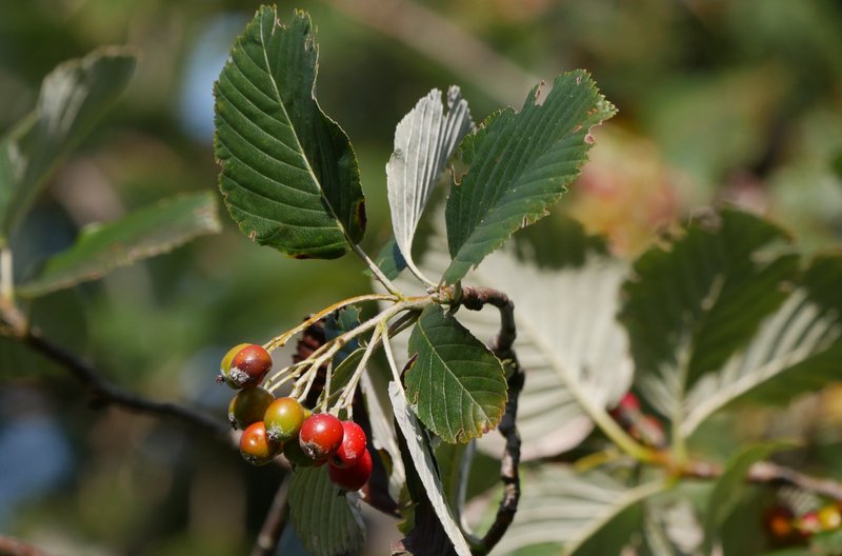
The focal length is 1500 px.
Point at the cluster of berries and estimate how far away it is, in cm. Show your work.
Location: (289, 424)
Opposite edges: (220, 371), (366, 481)
Size in the image = √((366 - 220)² + (481 - 371)²) = 183 px
Real size ≈ 4.6 cm
Depth = focal length · real size / size in the image = 1500 · 4.6 / 183 = 37.7 cm
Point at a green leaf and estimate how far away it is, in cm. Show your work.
Location: (283, 145)
Opposite edges: (258, 11), (313, 257)
Size in the image = √((313 - 258)² + (257 - 11)²) = 252 px
Real size ≈ 7.0 cm
Depth = focal length · real size / size in the image = 1500 · 7.0 / 252 = 41.7 cm
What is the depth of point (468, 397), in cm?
39.0
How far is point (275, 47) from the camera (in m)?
0.419
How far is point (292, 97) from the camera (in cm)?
41.5
